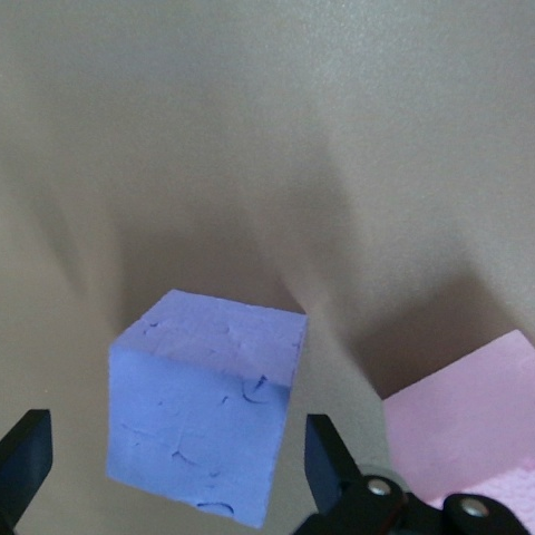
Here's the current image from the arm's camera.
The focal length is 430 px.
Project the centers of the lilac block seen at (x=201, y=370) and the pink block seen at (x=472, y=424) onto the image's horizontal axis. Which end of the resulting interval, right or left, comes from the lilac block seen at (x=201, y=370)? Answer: left
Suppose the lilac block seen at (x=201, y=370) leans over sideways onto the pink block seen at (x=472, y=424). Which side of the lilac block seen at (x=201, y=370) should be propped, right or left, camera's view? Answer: right
